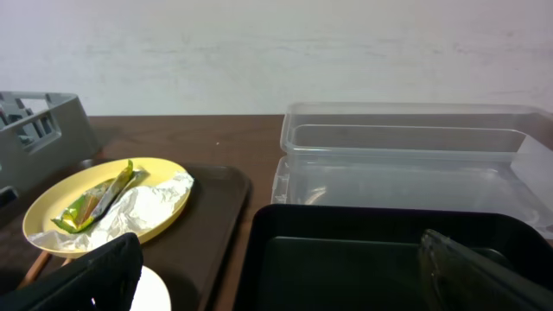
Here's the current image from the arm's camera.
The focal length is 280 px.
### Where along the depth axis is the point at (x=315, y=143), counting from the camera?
411 millimetres.

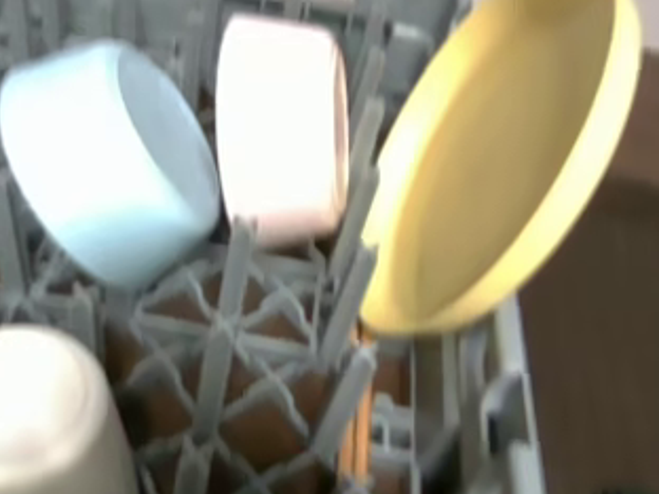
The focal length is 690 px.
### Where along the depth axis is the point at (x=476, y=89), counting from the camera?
373 millimetres.

